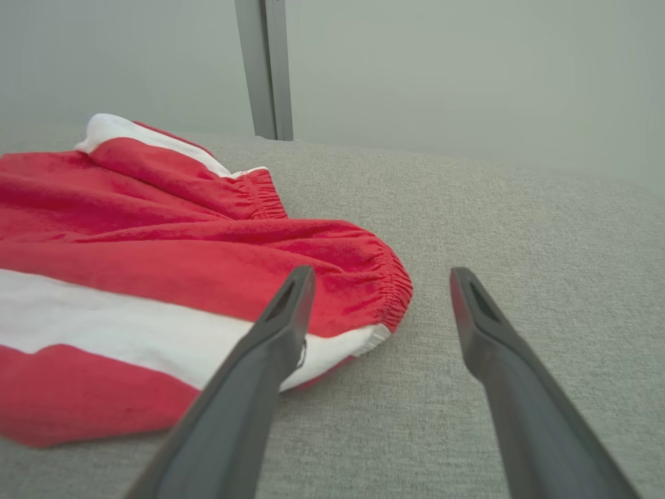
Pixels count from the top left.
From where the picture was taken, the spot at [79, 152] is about 25 centimetres away.
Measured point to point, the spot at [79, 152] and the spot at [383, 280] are 24 centimetres apart.
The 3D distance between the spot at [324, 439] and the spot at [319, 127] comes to 59 centimetres.
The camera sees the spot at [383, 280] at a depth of 15 centimetres.
